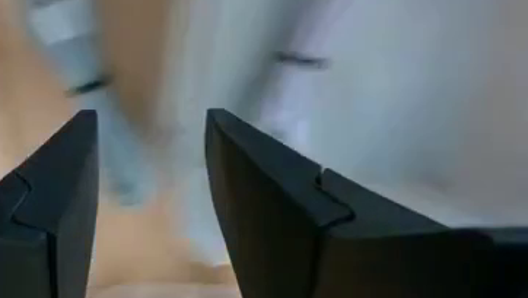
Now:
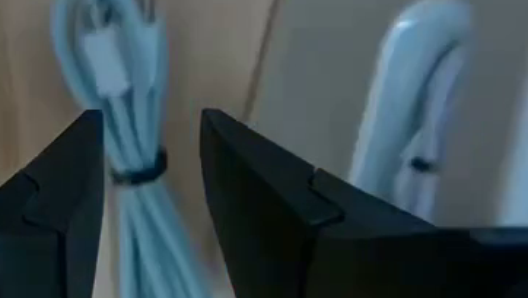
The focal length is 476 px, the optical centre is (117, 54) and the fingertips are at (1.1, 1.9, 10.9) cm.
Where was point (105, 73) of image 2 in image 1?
[54, 31]
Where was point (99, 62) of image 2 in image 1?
[49, 25]
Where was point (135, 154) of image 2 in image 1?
[77, 78]
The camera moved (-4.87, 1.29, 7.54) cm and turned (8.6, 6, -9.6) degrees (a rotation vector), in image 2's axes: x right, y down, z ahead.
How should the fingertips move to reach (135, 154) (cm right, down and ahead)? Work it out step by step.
Same point in image 1: (77, 78)
Lens distortion: small
Corrected for the turn = (77, 78) rotated by (-8.6, -6, 9.6) degrees = (15, 140)
Shift in x = 15 - 135 = -120 px
Pixels from centre = 15 - 117 = -102 px
Depth = (focal length · move right - pixels from centre · move ahead) / shift = (476 · (-4.87) - (-102) · 7.54) / (-120) = (-2318.12 - (-769.08)) / (-120) = -1549.04 / (-120) = 12.9 cm
Right of the camera = (x - centre x) · depth / focal length = (135 - 117) · 12.9 / 476 = 0.5 cm
Down from the camera = (y - centre y) · depth / focal length = (154 - 54) · 12.9 / 476 = 2.7 cm
From the fingertips = (right, down, depth) - fingertips = (0.5, 2.7, 12.9) - (1.1, 1.9, 10.9) = (-0.6, 0.8, 2.0) cm
Between the fingers? no
